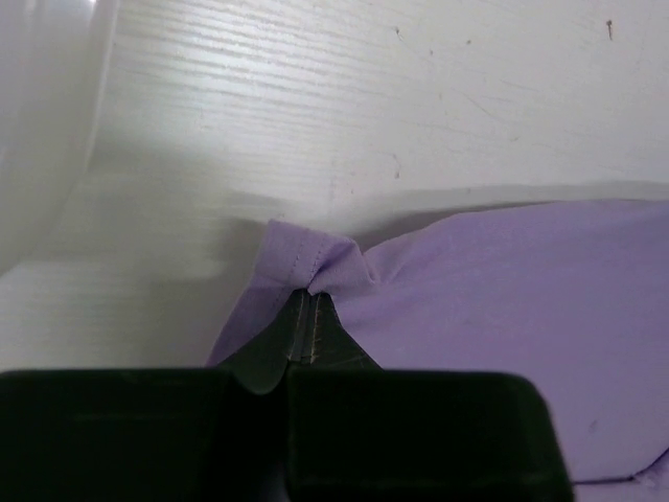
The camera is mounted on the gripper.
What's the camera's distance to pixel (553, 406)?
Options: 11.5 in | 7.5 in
11.5 in
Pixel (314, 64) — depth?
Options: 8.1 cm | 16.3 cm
16.3 cm
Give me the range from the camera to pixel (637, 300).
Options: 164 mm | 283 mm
283 mm
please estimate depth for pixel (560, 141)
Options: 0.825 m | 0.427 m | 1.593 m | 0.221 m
0.221 m
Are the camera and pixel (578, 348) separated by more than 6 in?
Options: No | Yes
Yes
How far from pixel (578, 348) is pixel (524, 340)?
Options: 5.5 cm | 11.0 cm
5.5 cm
